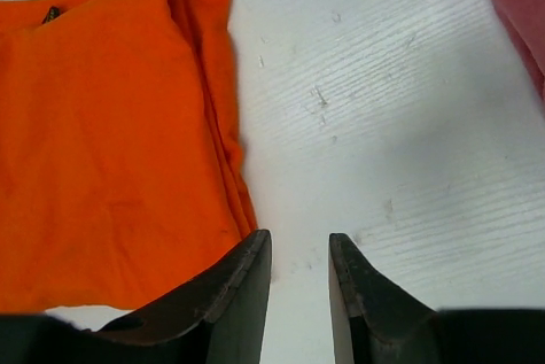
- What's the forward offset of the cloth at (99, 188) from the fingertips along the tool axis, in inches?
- 4.3 inches
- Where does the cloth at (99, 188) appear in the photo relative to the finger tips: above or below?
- above
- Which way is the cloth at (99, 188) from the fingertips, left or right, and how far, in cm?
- 14.2 centimetres to the left
